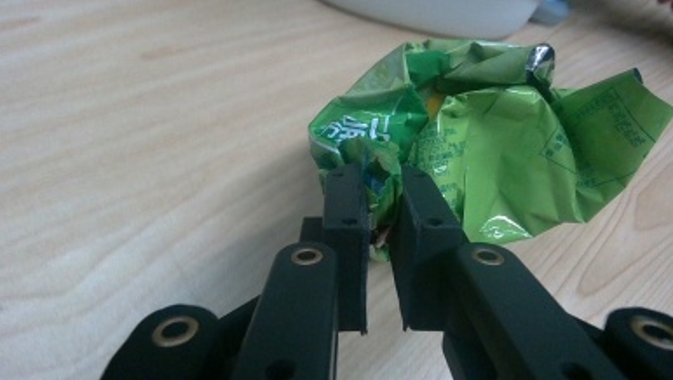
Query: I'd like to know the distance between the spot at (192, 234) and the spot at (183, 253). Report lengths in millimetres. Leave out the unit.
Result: 9
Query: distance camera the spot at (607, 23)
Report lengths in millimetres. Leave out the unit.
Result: 305
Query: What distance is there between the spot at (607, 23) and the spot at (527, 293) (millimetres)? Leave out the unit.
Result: 346
